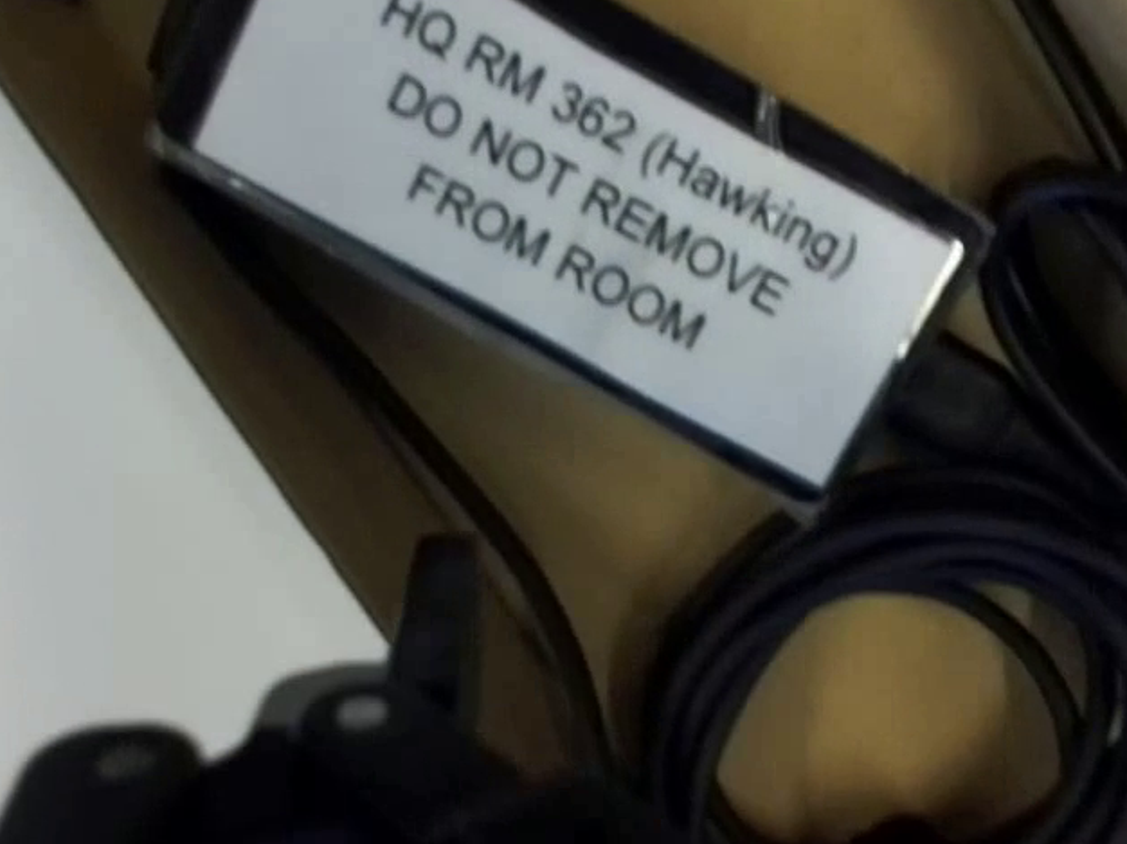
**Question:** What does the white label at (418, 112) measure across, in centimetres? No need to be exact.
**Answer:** To grasp the white label at (418, 112), the gripper must open about 3 centimetres.

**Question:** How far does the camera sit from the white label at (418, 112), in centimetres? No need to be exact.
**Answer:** The white label at (418, 112) is at a depth of 16 centimetres.

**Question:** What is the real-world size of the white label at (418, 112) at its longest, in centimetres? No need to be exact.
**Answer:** The longest measurement of the white label at (418, 112) is around 9 centimetres.

